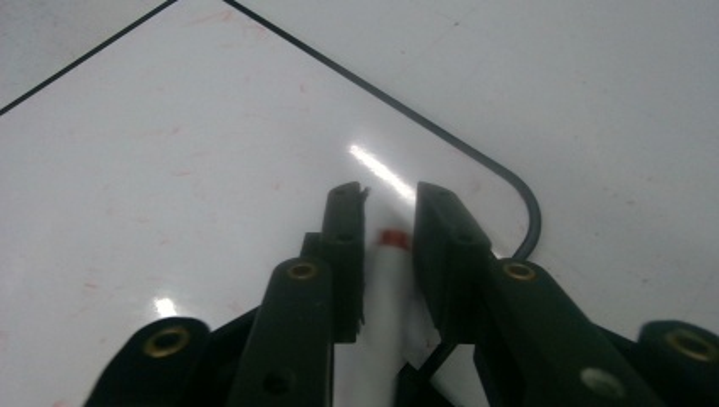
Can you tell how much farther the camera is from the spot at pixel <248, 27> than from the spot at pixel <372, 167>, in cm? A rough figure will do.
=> 4 centimetres
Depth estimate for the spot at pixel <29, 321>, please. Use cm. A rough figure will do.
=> 12 centimetres
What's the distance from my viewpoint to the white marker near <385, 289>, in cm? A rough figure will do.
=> 11 centimetres
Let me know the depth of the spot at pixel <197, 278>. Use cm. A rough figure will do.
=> 12 centimetres
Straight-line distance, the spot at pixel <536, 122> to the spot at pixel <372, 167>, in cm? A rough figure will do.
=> 6 centimetres
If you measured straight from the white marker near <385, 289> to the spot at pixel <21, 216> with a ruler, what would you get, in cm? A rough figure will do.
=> 14 centimetres
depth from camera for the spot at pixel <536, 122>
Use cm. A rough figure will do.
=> 13 centimetres
